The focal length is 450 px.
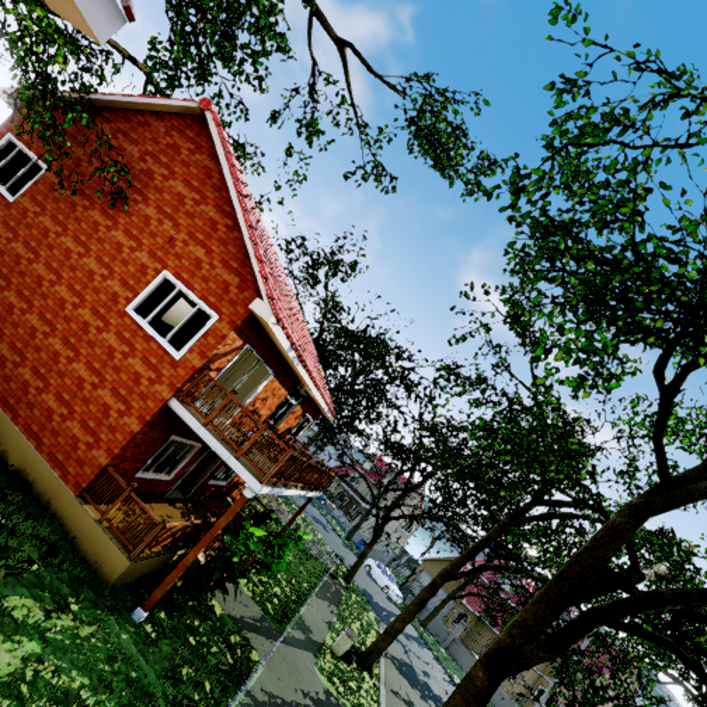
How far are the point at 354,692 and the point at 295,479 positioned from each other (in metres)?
8.44

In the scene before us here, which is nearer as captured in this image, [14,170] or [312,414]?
[14,170]

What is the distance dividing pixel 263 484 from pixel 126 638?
12.6 feet

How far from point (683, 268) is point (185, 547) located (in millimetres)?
12082

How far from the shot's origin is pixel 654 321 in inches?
279

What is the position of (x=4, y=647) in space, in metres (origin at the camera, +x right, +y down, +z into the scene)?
(-5.10, 4.29, 5.95)

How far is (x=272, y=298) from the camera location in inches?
408

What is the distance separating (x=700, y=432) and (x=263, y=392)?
11.5 meters

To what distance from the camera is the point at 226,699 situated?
8.99 m

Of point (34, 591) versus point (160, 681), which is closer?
point (34, 591)

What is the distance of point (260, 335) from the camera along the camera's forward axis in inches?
460

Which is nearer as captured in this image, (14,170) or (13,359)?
(13,359)

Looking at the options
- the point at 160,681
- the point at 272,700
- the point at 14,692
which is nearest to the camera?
the point at 14,692

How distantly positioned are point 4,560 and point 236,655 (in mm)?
5957

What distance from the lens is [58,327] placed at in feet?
35.0

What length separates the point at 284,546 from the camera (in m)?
16.0

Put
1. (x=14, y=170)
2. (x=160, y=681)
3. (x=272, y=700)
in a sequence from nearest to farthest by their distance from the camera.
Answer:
1. (x=160, y=681)
2. (x=272, y=700)
3. (x=14, y=170)

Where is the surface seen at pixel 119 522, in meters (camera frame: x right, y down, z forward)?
(-5.12, 3.69, 9.21)

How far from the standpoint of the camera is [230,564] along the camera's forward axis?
10.8m

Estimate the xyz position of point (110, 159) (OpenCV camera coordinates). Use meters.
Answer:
(-6.10, -4.80, 11.06)

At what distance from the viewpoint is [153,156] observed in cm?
1210

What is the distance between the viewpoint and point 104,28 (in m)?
2.45

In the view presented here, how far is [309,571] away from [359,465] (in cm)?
3921
